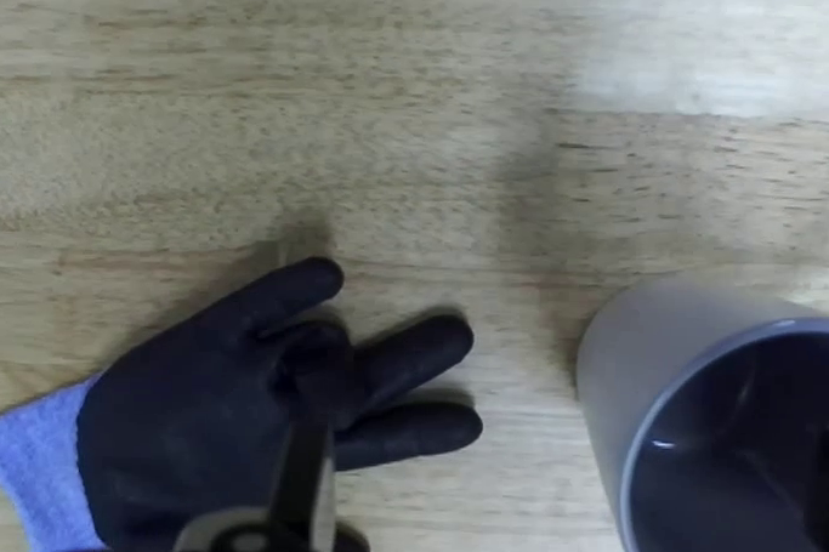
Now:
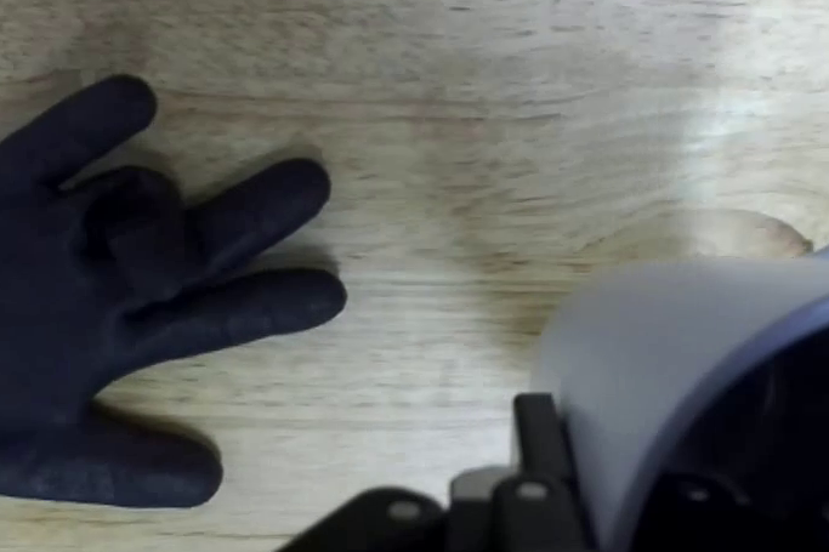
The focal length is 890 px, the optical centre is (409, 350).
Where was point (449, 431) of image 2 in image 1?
[561, 537]
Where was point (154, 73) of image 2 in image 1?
[335, 245]
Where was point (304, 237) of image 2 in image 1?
[448, 376]
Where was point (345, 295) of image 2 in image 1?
[481, 424]
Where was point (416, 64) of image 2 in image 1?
[545, 242]
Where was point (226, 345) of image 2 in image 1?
[381, 462]
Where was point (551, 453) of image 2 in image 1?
on the gripper
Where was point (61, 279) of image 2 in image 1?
[256, 408]
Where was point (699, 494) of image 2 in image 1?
on the gripper
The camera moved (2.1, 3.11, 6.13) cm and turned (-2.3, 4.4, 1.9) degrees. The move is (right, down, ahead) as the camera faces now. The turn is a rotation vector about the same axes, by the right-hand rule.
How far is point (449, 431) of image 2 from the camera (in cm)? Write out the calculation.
Match in image 1: (561, 537)
Lens distortion: small
Without the rotation = (561, 537) rotated by (2.3, -4.4, -1.9) degrees = (496, 494)
Disparity in y = 494 - 431 = 63 px
Pixels from centre = 494 - 350 = 144 px
Depth = (focal length * move down - pixels from centre * move ahead) / disparity = (890 * 3.11 - 144 * 6.13) / 63 = (2767.9 - 882.72) / 63 = 1885.18 / 63 = 29.9 cm
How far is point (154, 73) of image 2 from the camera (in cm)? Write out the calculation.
Match in image 1: (335, 245)
Lens distortion: small
Without the rotation = (335, 245) rotated by (2.3, -4.4, -1.9) degrees = (261, 211)
Disparity in y = 211 - 73 = 138 px
Pixels from centre = 211 - 350 = -139 px
Depth = (focal length * move down - pixels from centre * move ahead) / disparity = (890 * 3.11 - (-139) * 6.13) / 138 = (2767.9 - (-852.07)) / 138 = 3619.97 / 138 = 26.2 cm
